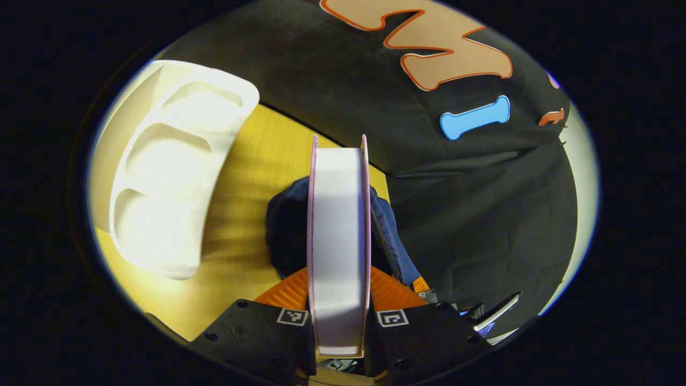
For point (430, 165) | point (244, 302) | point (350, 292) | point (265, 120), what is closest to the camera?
point (244, 302)

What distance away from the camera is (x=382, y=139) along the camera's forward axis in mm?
531

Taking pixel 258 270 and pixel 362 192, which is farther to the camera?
pixel 258 270

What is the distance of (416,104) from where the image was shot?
34.4 centimetres

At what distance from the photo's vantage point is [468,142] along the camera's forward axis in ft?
1.573

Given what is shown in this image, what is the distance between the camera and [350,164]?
4.62 inches

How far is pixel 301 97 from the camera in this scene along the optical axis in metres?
0.334

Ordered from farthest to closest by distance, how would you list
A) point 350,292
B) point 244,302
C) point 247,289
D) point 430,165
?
point 430,165
point 247,289
point 350,292
point 244,302

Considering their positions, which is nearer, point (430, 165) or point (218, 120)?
point (218, 120)

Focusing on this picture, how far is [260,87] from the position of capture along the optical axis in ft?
0.939

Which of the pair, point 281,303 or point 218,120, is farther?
point 218,120

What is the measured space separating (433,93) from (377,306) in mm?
452

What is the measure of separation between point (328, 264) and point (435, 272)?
97.8 cm

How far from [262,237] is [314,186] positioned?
0.261 meters

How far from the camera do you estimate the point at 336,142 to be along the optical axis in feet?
1.887

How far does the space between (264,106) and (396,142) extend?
1.448ft

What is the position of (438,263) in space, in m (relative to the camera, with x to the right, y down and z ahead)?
(0.481, 0.378, 0.702)

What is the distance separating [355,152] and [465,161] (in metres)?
0.740

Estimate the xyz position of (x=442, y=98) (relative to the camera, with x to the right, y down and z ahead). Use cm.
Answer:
(24.7, -27.5, 30.4)

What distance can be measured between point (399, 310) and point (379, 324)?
0.047 feet

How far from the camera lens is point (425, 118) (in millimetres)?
398

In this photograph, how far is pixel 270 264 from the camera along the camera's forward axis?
0.301 m

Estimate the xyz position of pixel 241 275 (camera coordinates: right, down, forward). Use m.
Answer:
(-0.189, 0.167, 0.248)
